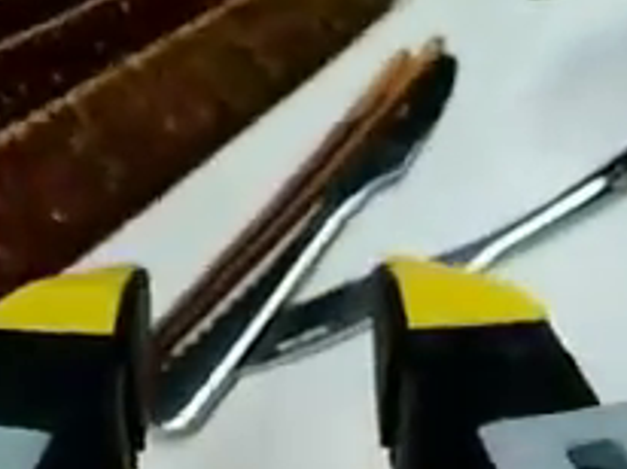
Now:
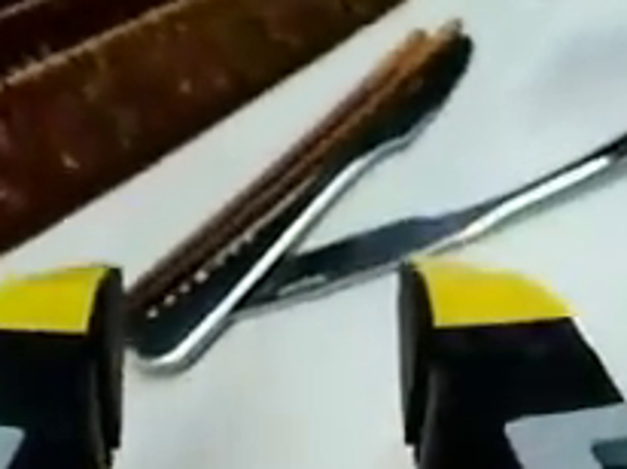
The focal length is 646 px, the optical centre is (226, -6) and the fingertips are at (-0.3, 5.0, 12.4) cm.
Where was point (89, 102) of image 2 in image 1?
[76, 153]
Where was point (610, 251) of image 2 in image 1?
[610, 277]
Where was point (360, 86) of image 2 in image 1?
[349, 114]
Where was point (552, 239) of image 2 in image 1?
[551, 266]
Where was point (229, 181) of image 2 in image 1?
[226, 221]
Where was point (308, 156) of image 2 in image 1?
[303, 192]
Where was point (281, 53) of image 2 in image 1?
[264, 79]
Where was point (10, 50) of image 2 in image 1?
out of view
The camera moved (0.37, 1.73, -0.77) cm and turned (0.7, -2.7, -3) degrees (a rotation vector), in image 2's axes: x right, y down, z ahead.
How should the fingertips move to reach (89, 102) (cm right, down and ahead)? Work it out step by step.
Match in image 1: (76, 153)
Lens distortion: too large to triangulate
Depth ≈ 22.8 cm
Right of the camera ≈ -5.0 cm
Down from the camera ≈ 3.9 cm
From the fingertips = (right, down, depth) − fingertips = (-5.0, 3.9, 22.8) − (-0.3, 5.0, 12.4) = (-4.7, -1.1, 10.4) cm
Between the fingers? no
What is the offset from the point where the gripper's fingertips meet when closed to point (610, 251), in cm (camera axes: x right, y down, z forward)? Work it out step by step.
Match in image 1: (610, 277)
Lens distortion: too large to triangulate
Depth ≈ 15.5 cm
Right of the camera ≈ 11.3 cm
Down from the camera ≈ 7.6 cm
From the fingertips = (right, down, depth) − fingertips = (11.3, 7.6, 15.5) − (-0.3, 5.0, 12.4) = (11.6, 2.6, 3.1) cm
Between the fingers? no
